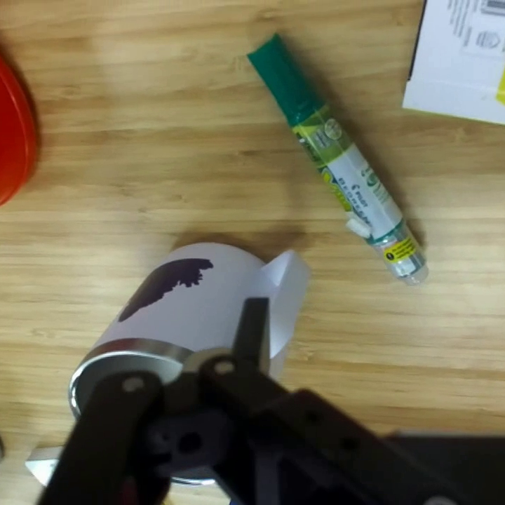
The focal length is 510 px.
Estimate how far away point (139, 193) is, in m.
0.287
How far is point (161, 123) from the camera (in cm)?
26.1
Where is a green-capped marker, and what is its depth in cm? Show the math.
Location: (344, 165)
Edge pixels: (259, 46), (417, 283)
Span in the image = sqrt((417 - 259)**2 + (283 - 46)**2) = 285 px
Actual span ~ 13.6 cm
Distance = focal length * actual span / span in the image = 510 * 13.6 / 285 = 24.3 cm
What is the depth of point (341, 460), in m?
0.081
